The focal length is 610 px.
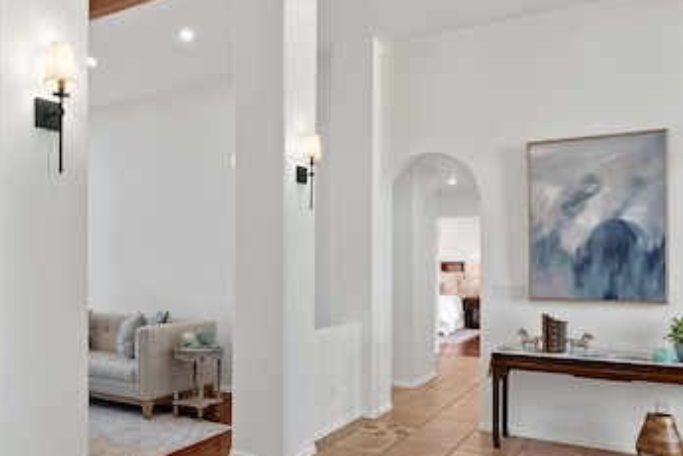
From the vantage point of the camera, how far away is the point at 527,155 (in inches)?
198

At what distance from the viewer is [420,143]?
5.52m

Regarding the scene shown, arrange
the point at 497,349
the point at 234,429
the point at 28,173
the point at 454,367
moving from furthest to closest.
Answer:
the point at 454,367, the point at 497,349, the point at 234,429, the point at 28,173

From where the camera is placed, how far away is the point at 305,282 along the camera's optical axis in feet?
13.7

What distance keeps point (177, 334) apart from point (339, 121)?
7.95 feet

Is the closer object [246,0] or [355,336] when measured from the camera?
[246,0]

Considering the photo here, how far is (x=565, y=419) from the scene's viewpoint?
15.6ft

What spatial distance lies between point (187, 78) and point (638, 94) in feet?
13.9

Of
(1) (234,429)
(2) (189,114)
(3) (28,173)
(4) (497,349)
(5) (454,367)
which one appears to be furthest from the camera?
(5) (454,367)

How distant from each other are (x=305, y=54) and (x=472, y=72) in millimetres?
1681

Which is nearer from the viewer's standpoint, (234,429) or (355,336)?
(234,429)

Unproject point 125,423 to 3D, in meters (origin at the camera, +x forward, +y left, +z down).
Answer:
(4.90, 1.83, 1.65)

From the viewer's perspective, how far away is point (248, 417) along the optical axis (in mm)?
3988

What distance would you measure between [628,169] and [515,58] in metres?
1.23

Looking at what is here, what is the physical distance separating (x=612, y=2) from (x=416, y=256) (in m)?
3.04

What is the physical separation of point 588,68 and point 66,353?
424cm

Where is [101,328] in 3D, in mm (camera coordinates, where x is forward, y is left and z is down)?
(6230, 2563, 1067)

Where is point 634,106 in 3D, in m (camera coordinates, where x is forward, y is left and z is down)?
(4.74, -2.05, -0.85)

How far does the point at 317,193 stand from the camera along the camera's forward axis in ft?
18.9

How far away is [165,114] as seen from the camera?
683cm

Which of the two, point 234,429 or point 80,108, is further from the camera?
point 234,429

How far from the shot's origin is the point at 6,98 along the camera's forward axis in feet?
7.11

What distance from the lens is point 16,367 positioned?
83.9 inches
